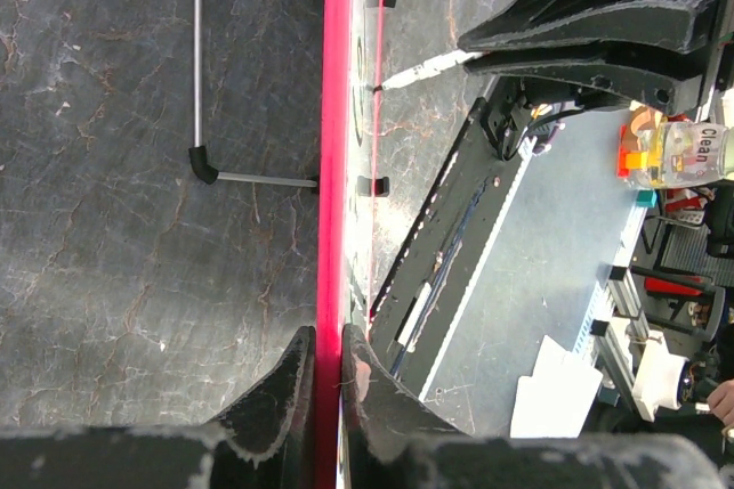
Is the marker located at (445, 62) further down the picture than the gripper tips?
no
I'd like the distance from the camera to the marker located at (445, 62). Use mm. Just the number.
298
